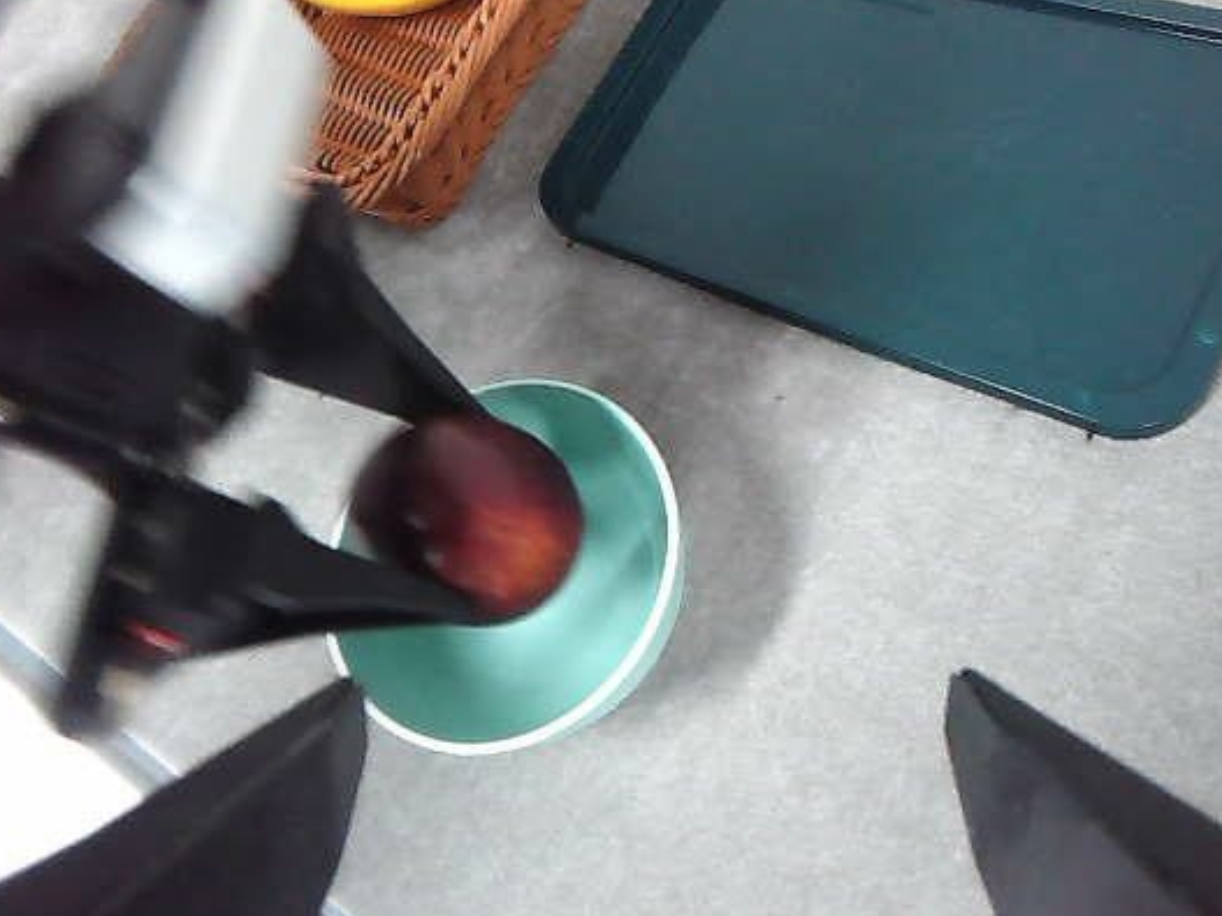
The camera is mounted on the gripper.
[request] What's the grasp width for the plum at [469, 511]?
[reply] Roughly 6.0 cm
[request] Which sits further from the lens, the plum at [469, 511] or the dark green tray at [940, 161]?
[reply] The dark green tray
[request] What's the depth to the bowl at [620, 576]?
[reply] Roughly 35.2 cm
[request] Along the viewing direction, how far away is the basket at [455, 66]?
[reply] Roughly 40.3 cm
